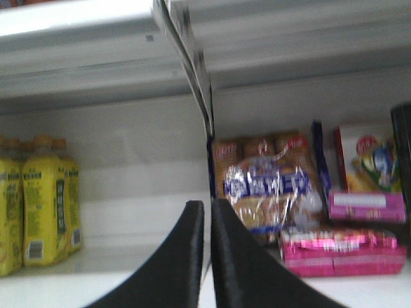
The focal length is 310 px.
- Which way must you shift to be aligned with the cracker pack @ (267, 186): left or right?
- right
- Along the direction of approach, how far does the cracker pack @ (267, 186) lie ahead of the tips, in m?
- 0.348 m
